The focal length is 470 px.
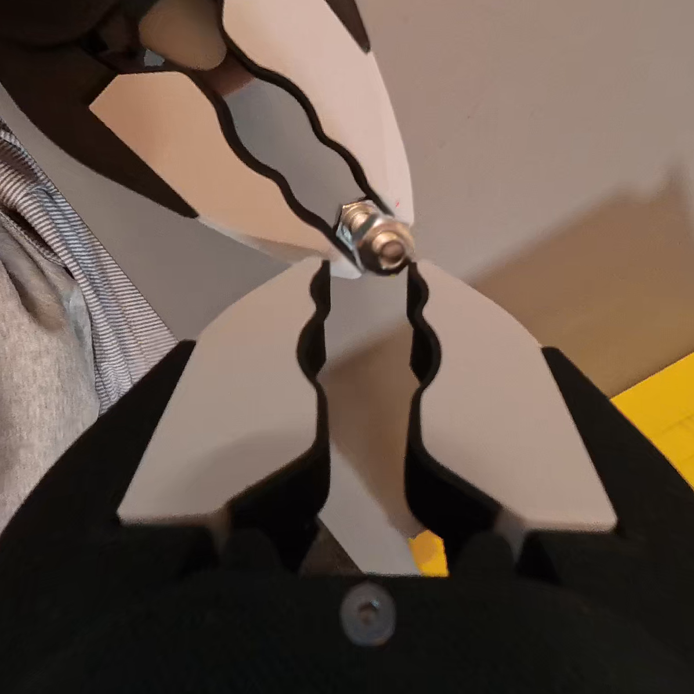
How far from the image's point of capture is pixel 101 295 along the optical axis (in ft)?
1.115

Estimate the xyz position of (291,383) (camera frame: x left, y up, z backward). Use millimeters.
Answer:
(10, -6, -88)

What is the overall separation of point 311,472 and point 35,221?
313 millimetres

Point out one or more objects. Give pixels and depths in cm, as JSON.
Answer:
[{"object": "nut", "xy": [372, 240], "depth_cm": 13.0}]

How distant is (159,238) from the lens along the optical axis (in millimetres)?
264

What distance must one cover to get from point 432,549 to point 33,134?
0.337 metres

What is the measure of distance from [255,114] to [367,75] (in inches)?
5.34

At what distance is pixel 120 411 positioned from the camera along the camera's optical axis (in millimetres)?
83

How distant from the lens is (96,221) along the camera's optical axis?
0.257m

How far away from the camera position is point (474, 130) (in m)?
0.255

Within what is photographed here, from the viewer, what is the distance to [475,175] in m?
0.267

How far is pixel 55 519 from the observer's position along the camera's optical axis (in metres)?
0.068

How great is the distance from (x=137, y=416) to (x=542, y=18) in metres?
0.283

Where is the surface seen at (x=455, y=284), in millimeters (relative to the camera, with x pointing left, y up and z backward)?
(-27, 17, -113)

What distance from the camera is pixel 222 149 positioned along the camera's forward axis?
13.1cm
